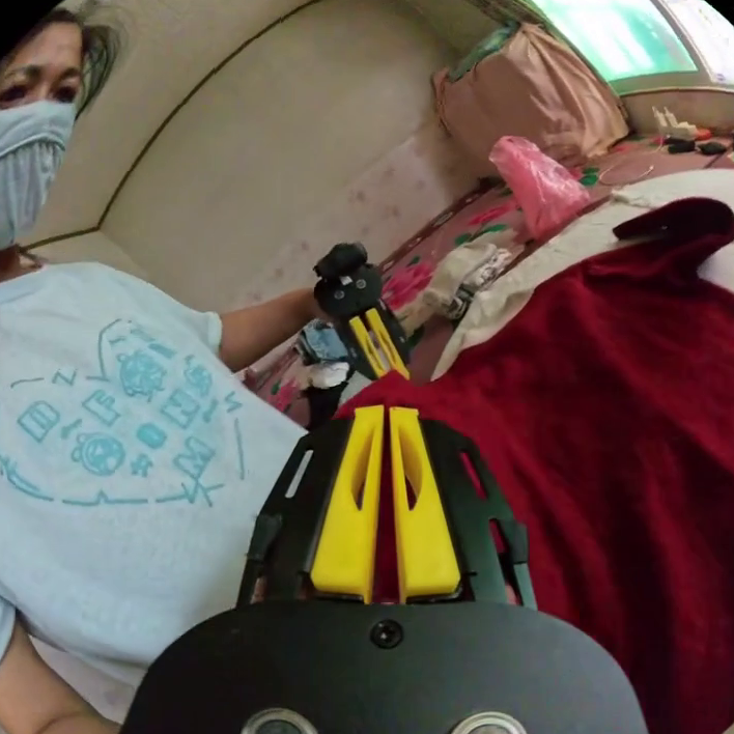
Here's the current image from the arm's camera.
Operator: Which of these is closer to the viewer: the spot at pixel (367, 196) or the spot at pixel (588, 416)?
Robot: the spot at pixel (588, 416)
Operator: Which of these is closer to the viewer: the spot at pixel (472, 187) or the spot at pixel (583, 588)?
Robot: the spot at pixel (583, 588)
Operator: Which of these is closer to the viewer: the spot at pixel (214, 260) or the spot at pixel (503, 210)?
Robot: the spot at pixel (503, 210)
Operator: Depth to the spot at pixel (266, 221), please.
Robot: 2.18 m
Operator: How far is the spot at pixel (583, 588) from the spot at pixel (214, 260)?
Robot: 2.86 m
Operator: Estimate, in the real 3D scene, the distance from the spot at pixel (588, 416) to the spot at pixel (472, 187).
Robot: 2.48 m
